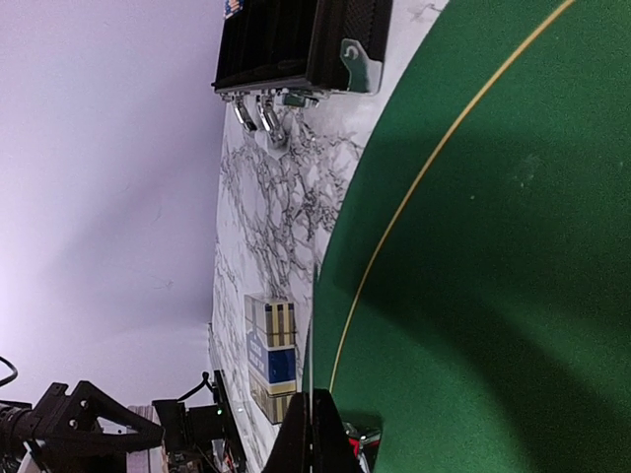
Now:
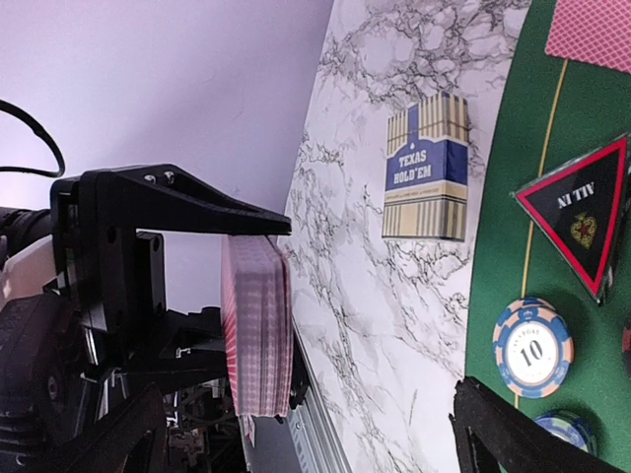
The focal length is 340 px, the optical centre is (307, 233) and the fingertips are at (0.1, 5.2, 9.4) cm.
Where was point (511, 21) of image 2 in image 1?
[319, 242]
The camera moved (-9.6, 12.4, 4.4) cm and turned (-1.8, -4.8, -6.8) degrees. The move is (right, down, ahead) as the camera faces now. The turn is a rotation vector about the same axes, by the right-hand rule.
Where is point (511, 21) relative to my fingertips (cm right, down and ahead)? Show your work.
In image 1: (319, 242)
Lens distortion: too large to triangulate
Depth ≈ 14.6 cm
Right of the camera ≈ 11.8 cm
Down from the camera ≈ -12.4 cm
From the fingertips = (right, down, depth) − fingertips = (11.8, -12.4, 14.6) − (0.1, 5.2, 9.4) = (11.7, -17.6, 5.2) cm
Between the fingers? no
